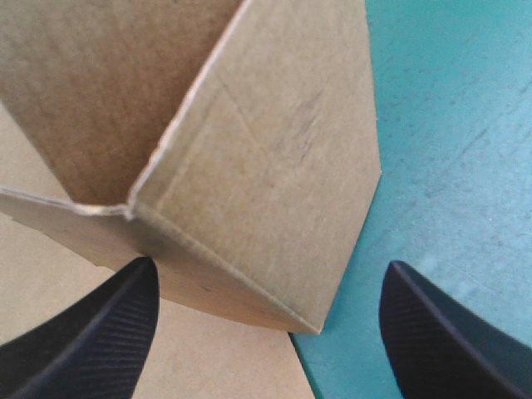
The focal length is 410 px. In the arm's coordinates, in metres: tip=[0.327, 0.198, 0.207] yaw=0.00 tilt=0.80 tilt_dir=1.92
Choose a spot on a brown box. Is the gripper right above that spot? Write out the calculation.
Brown box: pixel (246, 197)
Spot straight below the gripper: (339, 317)
Gap right in the picture: about -0.001 m
Gap up in the picture: about 0.022 m
Picture right, in the arm's axes = (cos(yaw), sin(yaw)) = (cos(0.00), sin(0.00)) = (1.000, 0.000)
Picture up, in the arm's axes = (-sin(yaw), cos(yaw)) = (0.000, 1.000)
Move = gap right * picture right + gap up * picture up = -0.001 * (1.000, 0.000) + 0.022 * (0.000, 1.000) = (-0.001, 0.022) m
Target = tip + move = (0.327, 0.198) + (-0.001, 0.022) = (0.326, 0.220) m
Distance to move = sqrt((-0.001)^2 + 0.022^2) = 0.022 m
Lined up (within 0.02 m)? 0.022 >= 0.02, so no
